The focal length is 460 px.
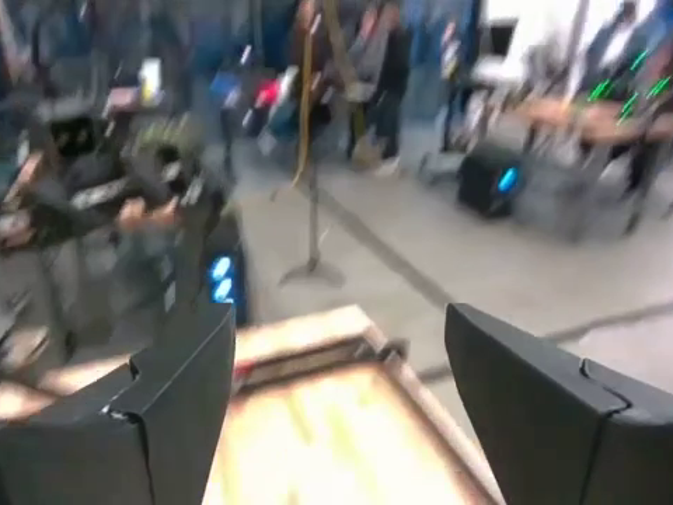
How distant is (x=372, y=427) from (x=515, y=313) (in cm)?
206.9

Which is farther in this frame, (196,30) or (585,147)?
(196,30)

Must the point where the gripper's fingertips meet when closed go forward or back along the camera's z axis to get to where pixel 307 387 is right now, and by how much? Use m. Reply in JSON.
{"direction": "forward", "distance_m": 0.766}

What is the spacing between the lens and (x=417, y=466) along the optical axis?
73.1cm

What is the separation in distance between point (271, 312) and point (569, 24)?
3565 millimetres

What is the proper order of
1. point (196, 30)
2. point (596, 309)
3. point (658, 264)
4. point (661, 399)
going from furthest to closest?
point (196, 30) → point (658, 264) → point (596, 309) → point (661, 399)

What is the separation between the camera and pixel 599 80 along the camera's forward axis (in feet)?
11.636

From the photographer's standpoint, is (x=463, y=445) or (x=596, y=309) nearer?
(x=463, y=445)

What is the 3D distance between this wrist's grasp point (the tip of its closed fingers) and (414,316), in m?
2.531

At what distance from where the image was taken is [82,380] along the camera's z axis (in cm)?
85.8

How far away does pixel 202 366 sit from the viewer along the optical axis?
7.8 cm

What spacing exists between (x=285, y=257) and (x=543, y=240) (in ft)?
6.248

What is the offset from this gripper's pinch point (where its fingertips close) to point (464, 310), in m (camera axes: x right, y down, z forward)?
(0.025, -0.006, -0.008)

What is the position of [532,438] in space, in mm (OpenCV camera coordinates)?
(32, 30, 76)

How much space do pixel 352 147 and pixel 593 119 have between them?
2.371 metres

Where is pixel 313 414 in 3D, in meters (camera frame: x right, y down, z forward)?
(-0.043, 0.289, 0.817)

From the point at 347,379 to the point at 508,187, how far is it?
3133 millimetres

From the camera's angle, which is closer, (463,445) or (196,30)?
(463,445)

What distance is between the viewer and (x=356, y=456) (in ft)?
2.434

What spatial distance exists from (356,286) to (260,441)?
210.9cm

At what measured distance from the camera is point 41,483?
0.038m

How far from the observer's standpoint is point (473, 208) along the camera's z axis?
387.6 centimetres

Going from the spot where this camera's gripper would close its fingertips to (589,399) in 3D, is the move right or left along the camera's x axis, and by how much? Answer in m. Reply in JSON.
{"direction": "right", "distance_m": 0.032}

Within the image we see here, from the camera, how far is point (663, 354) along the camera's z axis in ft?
7.742

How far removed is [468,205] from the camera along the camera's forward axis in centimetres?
389.5

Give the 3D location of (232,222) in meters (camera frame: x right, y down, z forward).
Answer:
(-0.557, -0.160, 2.400)

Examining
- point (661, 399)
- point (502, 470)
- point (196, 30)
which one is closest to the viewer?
point (661, 399)
